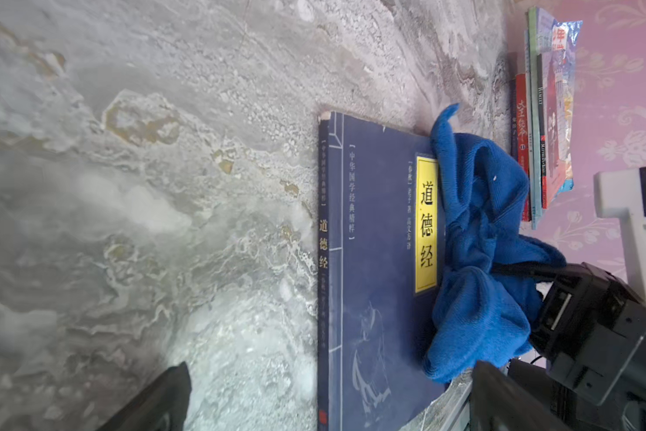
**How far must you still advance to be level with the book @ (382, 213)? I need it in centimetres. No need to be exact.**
About 10 cm

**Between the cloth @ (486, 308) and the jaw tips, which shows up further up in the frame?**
The cloth @ (486, 308)

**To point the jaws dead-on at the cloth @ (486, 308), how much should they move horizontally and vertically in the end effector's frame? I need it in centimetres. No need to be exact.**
10 cm to the right and 5 cm down

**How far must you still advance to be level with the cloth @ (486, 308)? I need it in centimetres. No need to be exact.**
About 8 cm

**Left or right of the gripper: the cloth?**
Right

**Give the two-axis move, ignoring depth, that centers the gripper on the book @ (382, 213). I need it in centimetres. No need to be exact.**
3 cm to the right and 0 cm up

